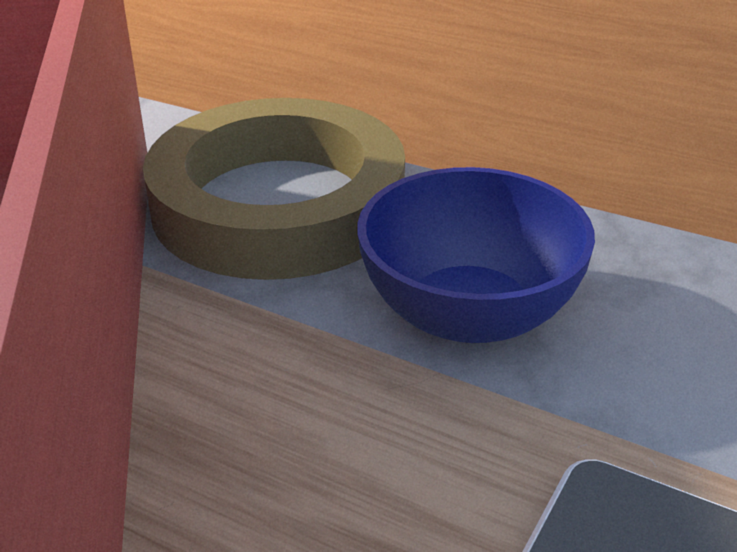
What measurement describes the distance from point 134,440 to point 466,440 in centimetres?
10.8

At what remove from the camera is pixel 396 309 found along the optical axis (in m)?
0.347

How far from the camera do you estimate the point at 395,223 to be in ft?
1.257

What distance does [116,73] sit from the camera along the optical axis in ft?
1.227

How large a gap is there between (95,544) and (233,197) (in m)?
0.219

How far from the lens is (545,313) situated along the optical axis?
0.337 metres

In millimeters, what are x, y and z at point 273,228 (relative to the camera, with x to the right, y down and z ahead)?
(-36, -18, 379)

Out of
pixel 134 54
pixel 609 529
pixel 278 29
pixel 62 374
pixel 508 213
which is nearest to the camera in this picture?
pixel 62 374

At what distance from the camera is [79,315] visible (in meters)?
0.255

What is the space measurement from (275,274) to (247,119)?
94 mm

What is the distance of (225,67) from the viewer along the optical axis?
752 mm

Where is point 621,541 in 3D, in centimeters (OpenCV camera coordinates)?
(7.1, 7.5, 28.0)

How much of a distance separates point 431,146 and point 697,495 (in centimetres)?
43.6

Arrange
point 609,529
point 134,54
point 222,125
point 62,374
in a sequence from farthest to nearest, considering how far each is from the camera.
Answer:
point 134,54 > point 222,125 > point 609,529 > point 62,374

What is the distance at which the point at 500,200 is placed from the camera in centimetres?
39.0

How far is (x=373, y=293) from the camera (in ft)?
1.266

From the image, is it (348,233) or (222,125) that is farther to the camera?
(222,125)

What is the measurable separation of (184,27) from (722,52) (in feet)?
1.273

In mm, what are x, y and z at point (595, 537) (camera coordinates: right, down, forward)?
(64, 74, 281)

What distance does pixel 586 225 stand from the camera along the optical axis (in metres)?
0.356

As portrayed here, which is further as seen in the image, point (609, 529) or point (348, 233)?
point (348, 233)

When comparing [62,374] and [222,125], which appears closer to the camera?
[62,374]

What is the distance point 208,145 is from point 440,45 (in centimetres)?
26.3
